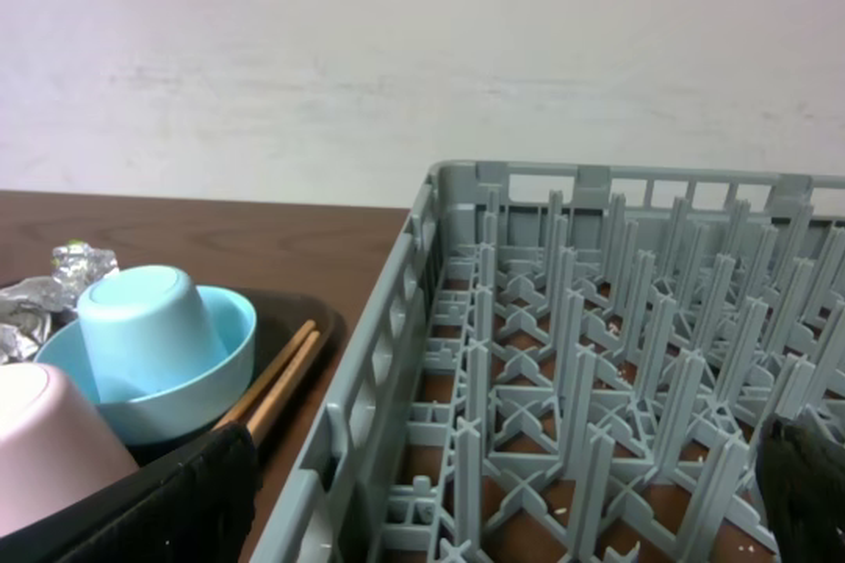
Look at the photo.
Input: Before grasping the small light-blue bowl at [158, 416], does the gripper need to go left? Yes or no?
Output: Yes
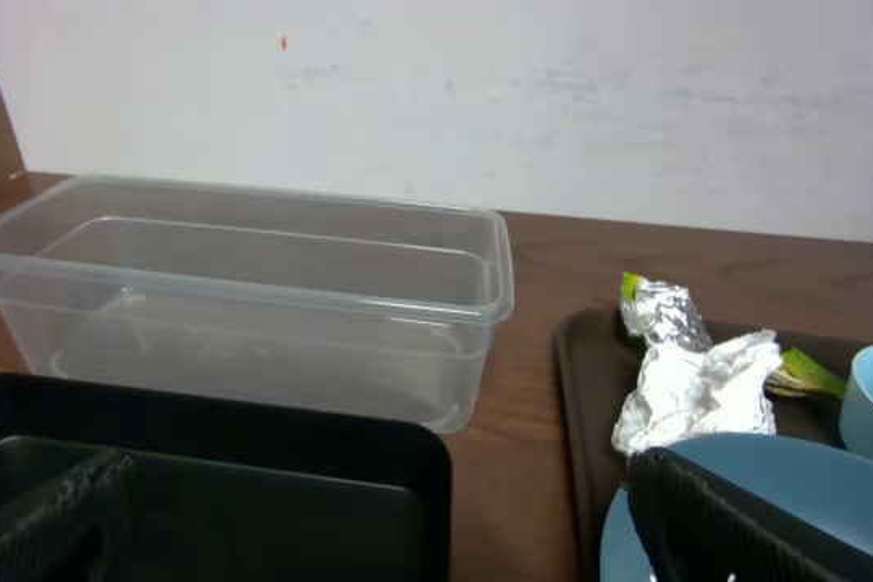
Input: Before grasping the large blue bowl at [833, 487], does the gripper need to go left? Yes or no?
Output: No
